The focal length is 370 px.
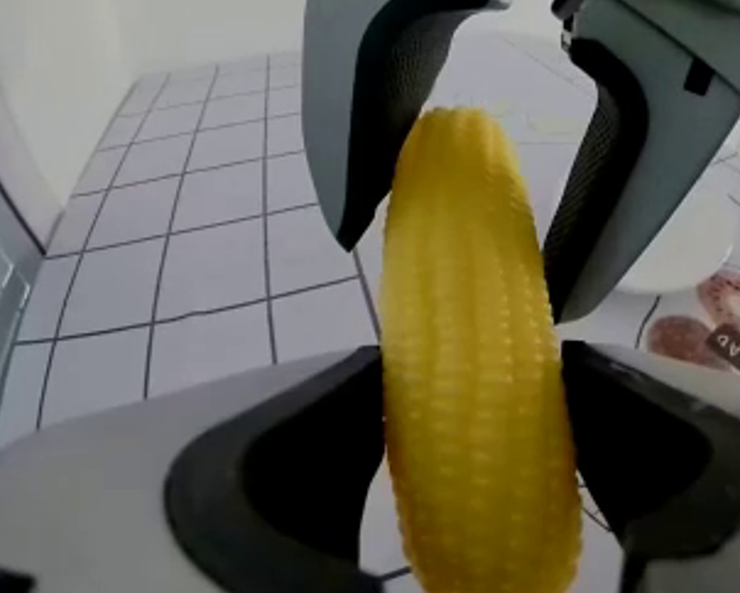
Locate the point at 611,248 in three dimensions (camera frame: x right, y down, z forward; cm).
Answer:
(7.4, -1.1, 10.0)

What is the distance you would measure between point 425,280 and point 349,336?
11.3 cm

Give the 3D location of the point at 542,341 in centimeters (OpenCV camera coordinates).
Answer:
(3.2, 1.0, 6.8)

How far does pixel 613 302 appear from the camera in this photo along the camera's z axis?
0.570 ft

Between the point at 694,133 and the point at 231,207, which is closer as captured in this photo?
the point at 694,133

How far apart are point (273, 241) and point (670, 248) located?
0.243 metres

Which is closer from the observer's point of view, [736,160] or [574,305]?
[574,305]

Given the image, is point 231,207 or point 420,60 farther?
point 231,207

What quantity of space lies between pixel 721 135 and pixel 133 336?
10.32 inches

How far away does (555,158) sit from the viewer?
26.1 centimetres

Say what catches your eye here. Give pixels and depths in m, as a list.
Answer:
- yellow corn cob [474,383]: 0.064 m
- small printed packet [736,336]: 0.147 m
- white plate [719,241]: 0.171 m

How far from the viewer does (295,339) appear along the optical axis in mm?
187

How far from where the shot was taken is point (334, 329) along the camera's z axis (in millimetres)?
188

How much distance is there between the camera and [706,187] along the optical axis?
20.4 cm

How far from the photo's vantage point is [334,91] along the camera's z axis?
0.101 metres

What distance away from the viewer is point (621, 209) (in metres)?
0.091

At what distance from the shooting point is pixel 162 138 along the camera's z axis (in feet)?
0.987

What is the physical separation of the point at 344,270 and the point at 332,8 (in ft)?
0.454
